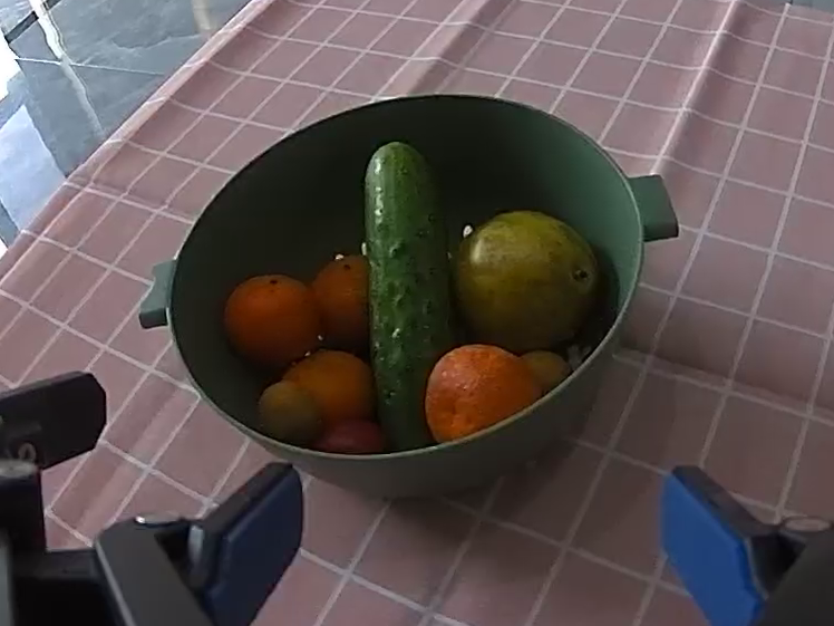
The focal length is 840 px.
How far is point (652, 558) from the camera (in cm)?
32.1
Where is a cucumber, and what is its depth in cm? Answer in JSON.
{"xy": [407, 242], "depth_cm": 35.8}
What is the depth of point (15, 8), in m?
1.727
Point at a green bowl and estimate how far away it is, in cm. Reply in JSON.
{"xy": [289, 212], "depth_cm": 40.3}
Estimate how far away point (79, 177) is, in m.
0.534
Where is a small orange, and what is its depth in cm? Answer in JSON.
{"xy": [475, 388], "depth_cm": 31.0}
